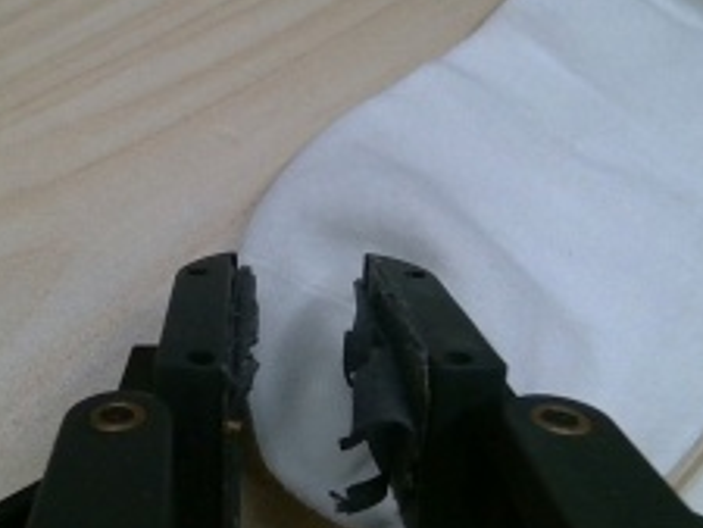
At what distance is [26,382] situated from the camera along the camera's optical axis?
0.103 meters

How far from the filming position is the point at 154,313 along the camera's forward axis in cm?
11.4

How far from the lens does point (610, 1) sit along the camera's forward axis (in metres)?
0.177

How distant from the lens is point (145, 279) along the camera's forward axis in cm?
11.6

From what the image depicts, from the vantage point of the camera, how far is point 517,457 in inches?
2.64

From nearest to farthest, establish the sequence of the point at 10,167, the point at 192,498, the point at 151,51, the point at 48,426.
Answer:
the point at 192,498 → the point at 48,426 → the point at 10,167 → the point at 151,51

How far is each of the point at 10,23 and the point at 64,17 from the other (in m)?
0.012

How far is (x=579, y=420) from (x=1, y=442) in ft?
0.267

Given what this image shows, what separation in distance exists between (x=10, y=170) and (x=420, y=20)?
98 millimetres

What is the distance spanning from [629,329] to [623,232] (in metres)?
0.020

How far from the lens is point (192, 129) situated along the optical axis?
13.5 centimetres

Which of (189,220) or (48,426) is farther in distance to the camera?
(189,220)

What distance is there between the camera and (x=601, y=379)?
112 millimetres

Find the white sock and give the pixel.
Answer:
(582,201)

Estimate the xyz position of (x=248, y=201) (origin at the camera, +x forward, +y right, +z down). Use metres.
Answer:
(0.129, -0.020, -0.012)

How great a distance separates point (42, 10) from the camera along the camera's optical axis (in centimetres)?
14.3

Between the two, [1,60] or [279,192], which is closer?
[279,192]

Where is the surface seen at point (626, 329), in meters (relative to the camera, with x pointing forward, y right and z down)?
(0.131, 0.049, 0.012)
